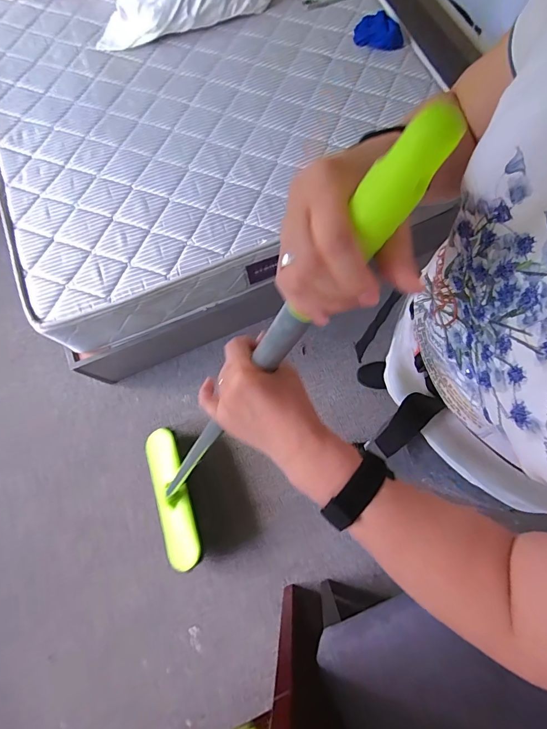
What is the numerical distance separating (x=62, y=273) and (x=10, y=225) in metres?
0.203

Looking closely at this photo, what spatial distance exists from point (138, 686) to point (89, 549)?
39.0 centimetres

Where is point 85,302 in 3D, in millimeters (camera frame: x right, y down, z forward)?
(-449, -155, 933)

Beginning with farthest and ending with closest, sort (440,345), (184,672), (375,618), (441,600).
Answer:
1. (184,672)
2. (375,618)
3. (440,345)
4. (441,600)

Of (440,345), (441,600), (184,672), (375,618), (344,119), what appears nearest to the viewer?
(441,600)

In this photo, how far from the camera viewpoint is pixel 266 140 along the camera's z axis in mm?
1029

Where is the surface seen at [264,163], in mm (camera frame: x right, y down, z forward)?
(-23, -555, 1002)

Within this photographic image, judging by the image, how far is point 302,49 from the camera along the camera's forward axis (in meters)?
1.077

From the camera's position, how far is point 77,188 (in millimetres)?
1010

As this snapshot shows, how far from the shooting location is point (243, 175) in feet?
3.258

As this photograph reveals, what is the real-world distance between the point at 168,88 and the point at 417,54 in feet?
2.523

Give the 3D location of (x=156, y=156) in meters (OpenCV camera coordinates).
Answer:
(-0.323, -0.580, 1.026)

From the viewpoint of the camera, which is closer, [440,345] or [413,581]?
[413,581]

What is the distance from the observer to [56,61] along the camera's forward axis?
1.124 metres

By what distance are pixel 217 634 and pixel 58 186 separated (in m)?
1.302

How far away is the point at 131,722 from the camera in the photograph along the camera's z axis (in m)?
1.133

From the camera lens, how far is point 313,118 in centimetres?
103.2

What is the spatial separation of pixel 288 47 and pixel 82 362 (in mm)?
1124

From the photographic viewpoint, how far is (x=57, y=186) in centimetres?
101.1

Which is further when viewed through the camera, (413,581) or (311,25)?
(311,25)

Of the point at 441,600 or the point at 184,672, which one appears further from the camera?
the point at 184,672

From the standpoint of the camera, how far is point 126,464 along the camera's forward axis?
130.7 centimetres

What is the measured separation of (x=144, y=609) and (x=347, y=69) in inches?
67.63
